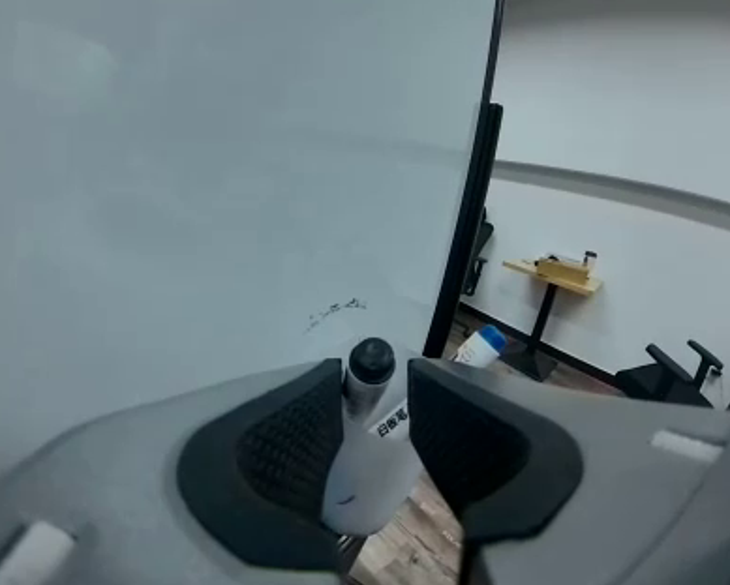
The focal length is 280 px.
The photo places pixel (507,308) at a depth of 2.49 meters.
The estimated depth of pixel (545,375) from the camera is 1.96 meters.
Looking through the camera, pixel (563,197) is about 1.90 meters away.
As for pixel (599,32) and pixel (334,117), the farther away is pixel (599,32).
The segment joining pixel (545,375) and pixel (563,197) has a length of 1.41 meters.
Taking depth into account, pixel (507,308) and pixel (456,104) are 2.62 meters apart.
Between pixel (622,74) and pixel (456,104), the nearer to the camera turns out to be pixel (456,104).
